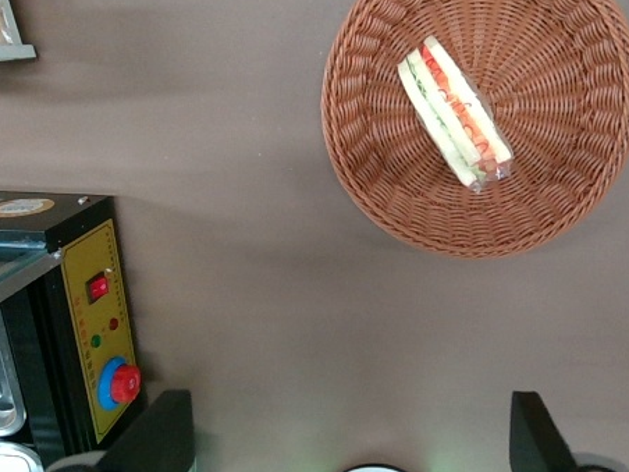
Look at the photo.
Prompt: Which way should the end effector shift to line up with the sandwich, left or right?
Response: Easy: right.

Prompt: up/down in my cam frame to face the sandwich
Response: Up, as the camera sees it.

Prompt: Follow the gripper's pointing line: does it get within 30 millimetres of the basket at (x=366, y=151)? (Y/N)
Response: N

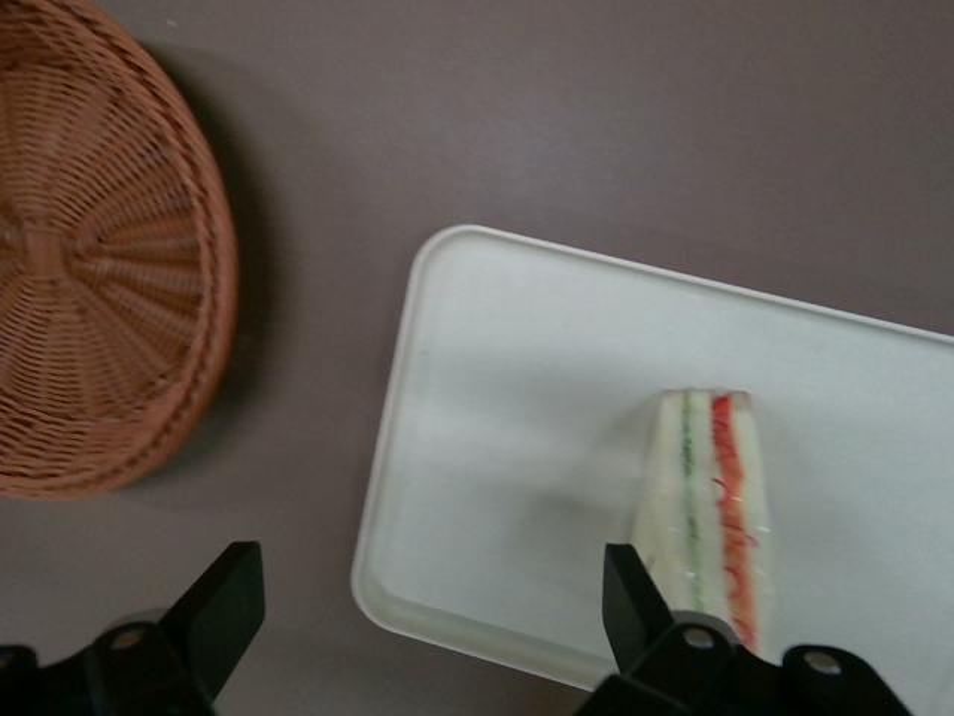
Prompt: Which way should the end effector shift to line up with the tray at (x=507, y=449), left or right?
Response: Easy: right.

